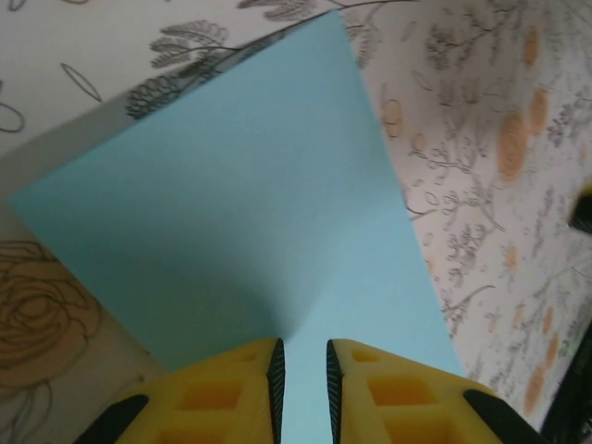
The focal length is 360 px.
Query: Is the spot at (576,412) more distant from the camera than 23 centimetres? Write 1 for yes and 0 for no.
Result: 1
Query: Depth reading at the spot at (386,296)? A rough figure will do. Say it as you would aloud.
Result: fourteen centimetres
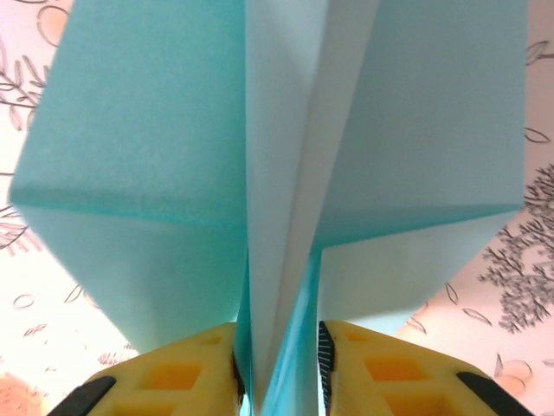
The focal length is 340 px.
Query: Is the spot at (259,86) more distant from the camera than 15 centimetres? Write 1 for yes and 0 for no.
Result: 0
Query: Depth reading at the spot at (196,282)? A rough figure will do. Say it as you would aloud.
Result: ten centimetres
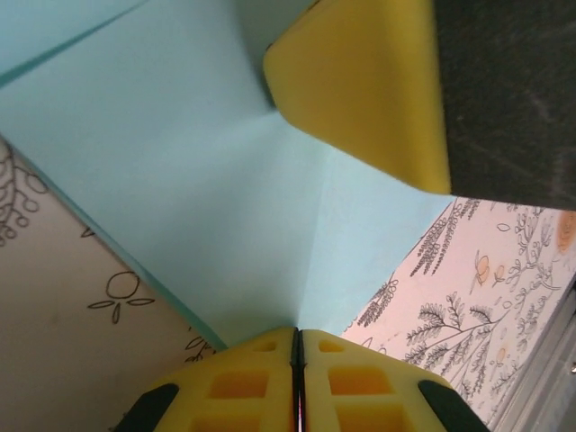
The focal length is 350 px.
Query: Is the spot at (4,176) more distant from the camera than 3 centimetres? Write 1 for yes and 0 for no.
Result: 1
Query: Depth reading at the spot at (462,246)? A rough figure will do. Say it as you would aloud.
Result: fourteen centimetres
